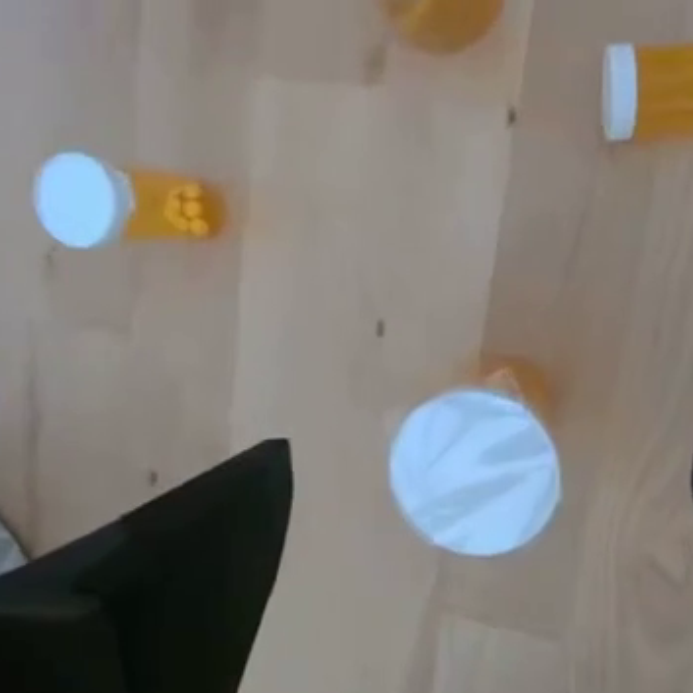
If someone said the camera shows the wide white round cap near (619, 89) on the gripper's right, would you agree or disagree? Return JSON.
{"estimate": "agree"}

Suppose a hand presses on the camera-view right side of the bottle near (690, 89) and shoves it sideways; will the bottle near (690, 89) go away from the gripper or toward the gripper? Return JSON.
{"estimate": "toward the gripper"}

